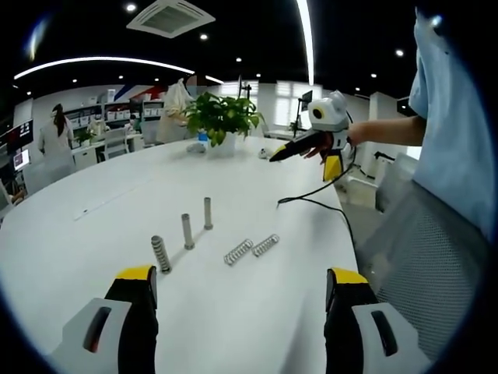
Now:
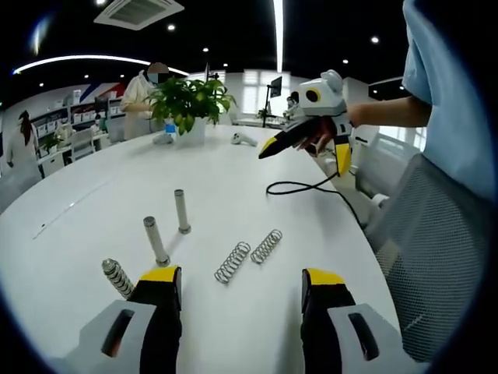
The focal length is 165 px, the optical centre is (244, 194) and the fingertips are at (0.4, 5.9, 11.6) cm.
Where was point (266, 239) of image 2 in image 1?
[267, 239]
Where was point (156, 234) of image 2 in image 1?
[188, 226]
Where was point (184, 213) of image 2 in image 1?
[209, 216]
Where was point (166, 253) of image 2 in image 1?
[193, 241]
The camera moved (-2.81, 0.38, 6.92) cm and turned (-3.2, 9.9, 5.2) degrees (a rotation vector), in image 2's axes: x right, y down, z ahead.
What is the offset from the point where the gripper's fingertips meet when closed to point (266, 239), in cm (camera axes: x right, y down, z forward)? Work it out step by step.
In image 1: (267, 239)
Lens distortion: small
Without the rotation = (267, 239) rotated by (3.2, -9.9, -5.2) degrees = (242, 228)
Disparity in x = 242 − 266 = -24 px
Pixels from centre = 242 − 244 = -2 px
Depth = (focal length × move right − pixels from centre × move ahead) ÷ disparity = (165 × (-2.81) − (-2) × 6.92) ÷ (-24) = (-463.65 − (-13.84)) ÷ (-24) = -449.81 ÷ (-24) = 18.7 cm
Right of the camera ≈ 2.6 cm
Down from the camera ≈ 5.4 cm
From the fingertips = (right, down, depth) − fingertips = (2.6, 5.4, 18.7) − (0.4, 5.9, 11.6) = (2.2, -0.5, 7.1) cm
Between the fingers? no
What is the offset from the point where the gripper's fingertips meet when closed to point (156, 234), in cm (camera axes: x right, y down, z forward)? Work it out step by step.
In image 1: (188, 226)
Lens distortion: too large to triangulate
Estimated depth ≈ 13.3 cm
Right of the camera ≈ -8.1 cm
Down from the camera ≈ 3.8 cm
From the fingertips = (right, down, depth) − fingertips = (-8.1, 3.8, 13.3) − (0.4, 5.9, 11.6) = (-8.5, -2.1, 1.7) cm
Between the fingers? no
